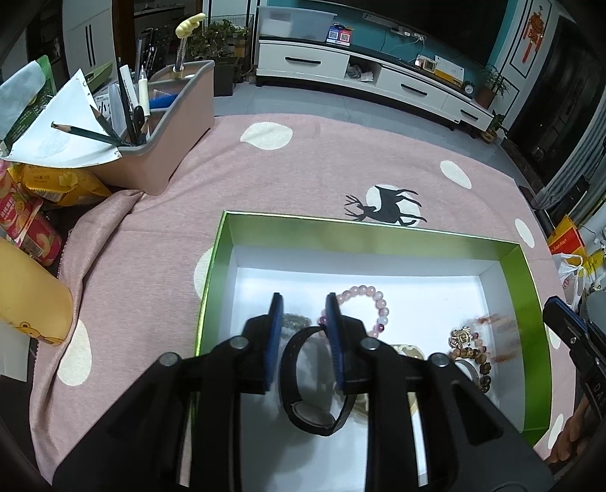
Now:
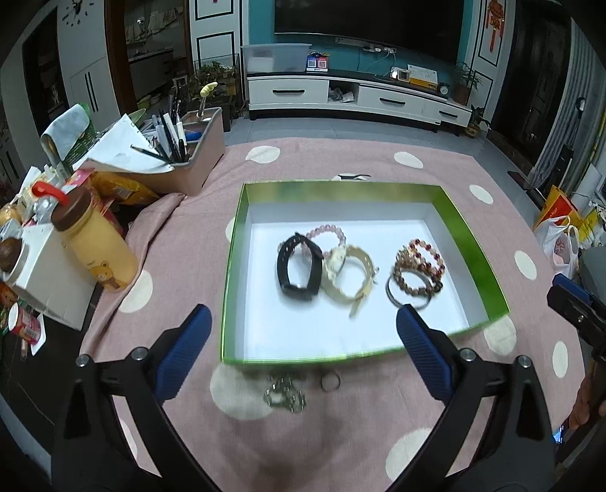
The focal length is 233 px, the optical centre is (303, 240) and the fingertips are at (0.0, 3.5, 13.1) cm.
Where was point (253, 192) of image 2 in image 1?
[241, 227]
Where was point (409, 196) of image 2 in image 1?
[472, 252]
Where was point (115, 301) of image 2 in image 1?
[52, 361]
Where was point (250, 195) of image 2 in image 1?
[236, 231]
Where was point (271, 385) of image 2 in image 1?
out of view
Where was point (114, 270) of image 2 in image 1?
[38, 329]
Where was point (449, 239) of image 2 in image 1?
[507, 304]
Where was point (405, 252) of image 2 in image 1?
[463, 335]
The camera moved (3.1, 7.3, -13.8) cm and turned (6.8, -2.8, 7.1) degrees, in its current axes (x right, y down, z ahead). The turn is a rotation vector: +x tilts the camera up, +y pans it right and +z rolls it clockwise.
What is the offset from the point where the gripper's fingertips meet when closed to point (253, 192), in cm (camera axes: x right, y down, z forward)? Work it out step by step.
Same point in image 1: (241, 227)
Lens distortion: small
Corrected for the turn = (241, 227) rotated by (-6.8, 2.8, -7.1) degrees = (253, 262)
Disparity in y = 262 - 192 = 70 px
Pixels from centre = 262 - 240 = 22 px
Depth = (focal length · move down - pixels from centre · move ahead) / disparity = (233 · 7.3 - 22 · (-13.8)) / 70 = (1700.9 - (-303.6)) / 70 = 2004.5 / 70 = 28.6 cm
Right of the camera ≈ -6.3 cm
Down from the camera ≈ -6.0 cm
Offset = (right, down, depth) - fingertips = (-6.3, -6.0, 28.6) - (0.0, 3.5, 13.1) = (-6.3, -9.5, 15.5) cm
Between the fingers? no
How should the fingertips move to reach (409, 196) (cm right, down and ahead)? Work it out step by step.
Same point in image 1: (472, 252)
Lens distortion: too large to triangulate
Estimated depth ≈ 30.5 cm
Right of the camera ≈ 15.2 cm
Down from the camera ≈ -6.2 cm
Offset = (right, down, depth) - fingertips = (15.2, -6.2, 30.5) - (0.0, 3.5, 13.1) = (15.2, -9.7, 17.4) cm
Between the fingers? no
